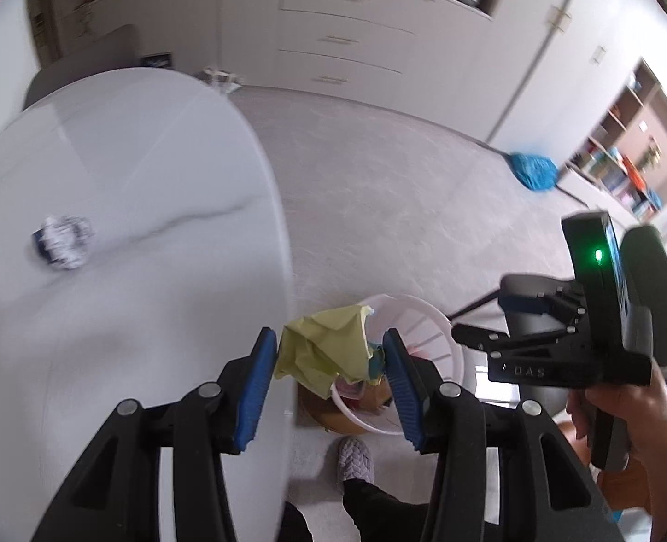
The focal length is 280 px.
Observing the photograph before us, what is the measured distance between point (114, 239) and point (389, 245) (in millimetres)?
1089

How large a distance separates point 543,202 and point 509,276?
155.3 cm

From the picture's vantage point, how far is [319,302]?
103.7 cm

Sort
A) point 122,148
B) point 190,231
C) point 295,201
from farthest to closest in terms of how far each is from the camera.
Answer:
point 295,201
point 122,148
point 190,231

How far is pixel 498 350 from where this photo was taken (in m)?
0.163

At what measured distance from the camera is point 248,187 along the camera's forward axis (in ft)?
0.934

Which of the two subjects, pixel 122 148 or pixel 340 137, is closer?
pixel 122 148

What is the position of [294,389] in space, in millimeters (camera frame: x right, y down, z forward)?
(-30, 91, 203)

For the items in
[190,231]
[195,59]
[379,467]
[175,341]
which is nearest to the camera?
[175,341]

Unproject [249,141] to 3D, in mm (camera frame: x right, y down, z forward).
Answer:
(-105, -163, 318)

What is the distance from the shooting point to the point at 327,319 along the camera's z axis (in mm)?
119

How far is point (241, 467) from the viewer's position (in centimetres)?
16.9

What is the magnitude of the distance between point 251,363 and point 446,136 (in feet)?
6.880

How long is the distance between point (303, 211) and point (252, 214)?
96.6cm

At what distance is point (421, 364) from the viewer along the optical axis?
9.1 centimetres

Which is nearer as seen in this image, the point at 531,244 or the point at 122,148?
the point at 122,148

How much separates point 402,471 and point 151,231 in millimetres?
1020

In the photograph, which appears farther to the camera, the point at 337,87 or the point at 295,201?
the point at 337,87

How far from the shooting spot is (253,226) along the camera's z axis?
0.263 m

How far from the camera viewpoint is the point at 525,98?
1.293 meters

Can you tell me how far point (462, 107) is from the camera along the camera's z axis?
153.7 centimetres

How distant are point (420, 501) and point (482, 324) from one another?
78.4 cm

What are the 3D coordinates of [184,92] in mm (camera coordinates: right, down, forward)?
(-252, -303, 361)
